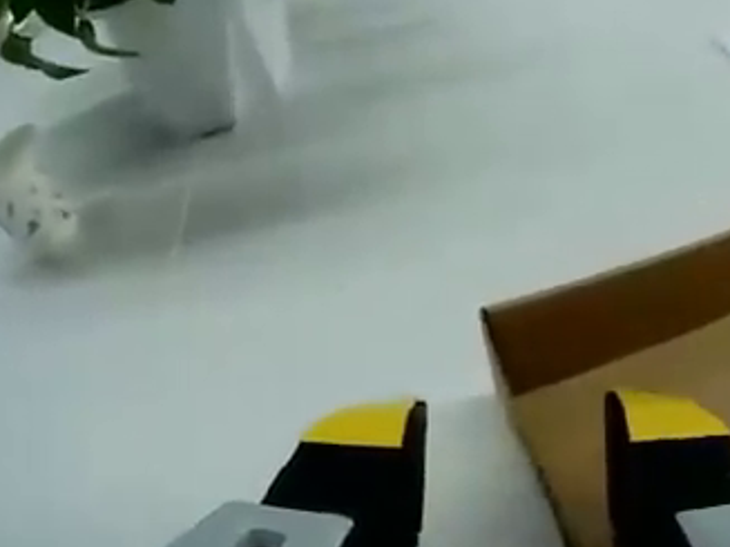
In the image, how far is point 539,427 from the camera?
0.164m

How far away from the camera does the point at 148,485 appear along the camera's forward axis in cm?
20.5

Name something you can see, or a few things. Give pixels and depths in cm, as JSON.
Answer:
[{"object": "white pot", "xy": [204, 45], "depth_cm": 28.4}]

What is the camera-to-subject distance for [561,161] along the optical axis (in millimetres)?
258

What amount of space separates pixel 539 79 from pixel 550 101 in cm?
3.0

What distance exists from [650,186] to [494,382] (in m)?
0.153

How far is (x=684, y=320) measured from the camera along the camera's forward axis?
16.2 cm

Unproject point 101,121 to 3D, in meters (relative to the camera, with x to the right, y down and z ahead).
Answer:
(-0.281, -0.134, 0.416)

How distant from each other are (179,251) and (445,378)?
182mm

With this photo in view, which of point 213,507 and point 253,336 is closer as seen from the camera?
point 213,507

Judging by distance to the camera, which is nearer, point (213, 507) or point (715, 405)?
point (715, 405)

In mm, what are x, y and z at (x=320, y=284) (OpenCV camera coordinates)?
(-24, 6, 248)

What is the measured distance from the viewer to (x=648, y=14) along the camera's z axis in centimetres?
34.0

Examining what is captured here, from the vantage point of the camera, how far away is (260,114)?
1.146 ft

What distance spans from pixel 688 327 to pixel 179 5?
327 millimetres

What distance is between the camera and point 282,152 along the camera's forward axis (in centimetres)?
31.7

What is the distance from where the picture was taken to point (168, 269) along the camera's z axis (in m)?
0.280
